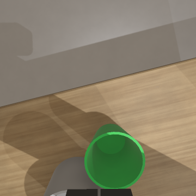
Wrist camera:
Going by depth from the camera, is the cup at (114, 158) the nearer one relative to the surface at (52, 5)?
yes
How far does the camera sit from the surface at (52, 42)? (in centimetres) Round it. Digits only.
96
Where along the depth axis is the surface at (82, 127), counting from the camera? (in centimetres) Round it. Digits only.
36
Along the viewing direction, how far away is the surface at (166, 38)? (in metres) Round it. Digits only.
0.96
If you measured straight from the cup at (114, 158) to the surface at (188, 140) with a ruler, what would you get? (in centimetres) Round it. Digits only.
12
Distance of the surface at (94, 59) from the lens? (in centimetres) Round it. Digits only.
96
